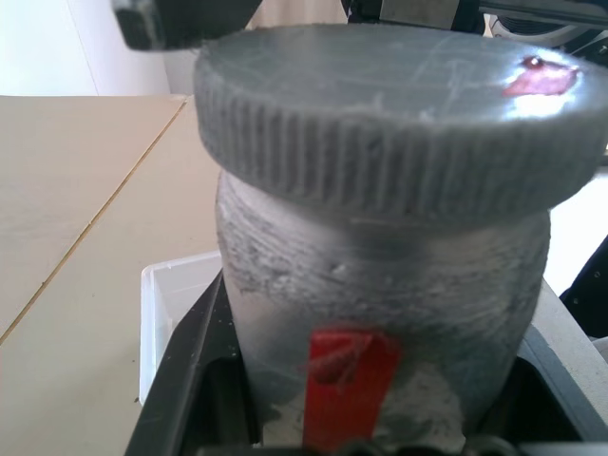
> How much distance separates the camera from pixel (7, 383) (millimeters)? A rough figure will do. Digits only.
225
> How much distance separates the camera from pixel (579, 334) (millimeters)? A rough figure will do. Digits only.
242
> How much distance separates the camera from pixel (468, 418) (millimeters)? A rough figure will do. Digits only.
64
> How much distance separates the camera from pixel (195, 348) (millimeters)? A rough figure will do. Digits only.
62
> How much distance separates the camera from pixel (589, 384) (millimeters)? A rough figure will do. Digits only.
217
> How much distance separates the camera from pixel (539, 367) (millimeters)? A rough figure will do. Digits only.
63
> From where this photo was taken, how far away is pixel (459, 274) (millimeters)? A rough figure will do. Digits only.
56
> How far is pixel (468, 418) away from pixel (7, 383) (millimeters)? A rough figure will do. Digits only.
272
